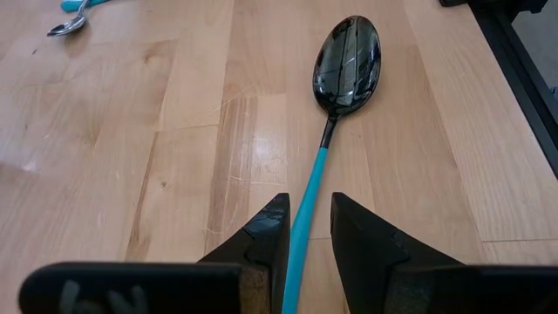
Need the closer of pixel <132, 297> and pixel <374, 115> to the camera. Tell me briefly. It looks like pixel <132, 297> is nearer.
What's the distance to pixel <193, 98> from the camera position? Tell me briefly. Roughly 8.2 inches.
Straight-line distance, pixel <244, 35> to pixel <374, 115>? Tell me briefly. I'd say 5.1 inches.
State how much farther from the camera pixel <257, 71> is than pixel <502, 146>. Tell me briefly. Approximately 2.2 inches.
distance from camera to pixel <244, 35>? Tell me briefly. Depth: 9.2 inches.
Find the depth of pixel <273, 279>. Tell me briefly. That's 2.6 inches.
